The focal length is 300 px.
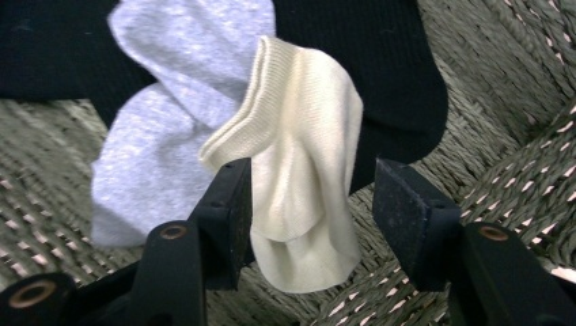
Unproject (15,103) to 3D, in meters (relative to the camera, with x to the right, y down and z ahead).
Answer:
(-0.155, -0.034, 0.168)

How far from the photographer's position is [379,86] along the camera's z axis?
0.151 metres

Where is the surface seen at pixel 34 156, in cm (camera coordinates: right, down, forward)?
(-14.8, -0.3, 17.2)

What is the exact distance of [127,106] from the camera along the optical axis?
144mm

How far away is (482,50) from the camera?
15.5 centimetres

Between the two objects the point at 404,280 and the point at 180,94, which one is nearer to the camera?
the point at 180,94

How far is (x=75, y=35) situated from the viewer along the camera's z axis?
0.148m

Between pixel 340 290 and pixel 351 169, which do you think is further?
pixel 340 290

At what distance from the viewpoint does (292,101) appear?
0.132 m

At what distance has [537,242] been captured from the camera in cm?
11.0

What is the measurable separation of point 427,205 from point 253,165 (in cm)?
8.3

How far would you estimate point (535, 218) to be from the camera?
0.388ft

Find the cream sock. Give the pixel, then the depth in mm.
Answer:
(299, 169), 137 mm

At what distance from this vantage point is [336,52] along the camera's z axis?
0.150 meters

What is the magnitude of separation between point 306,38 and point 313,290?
0.444 ft

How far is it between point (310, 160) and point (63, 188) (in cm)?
15.1

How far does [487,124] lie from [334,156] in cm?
10.1
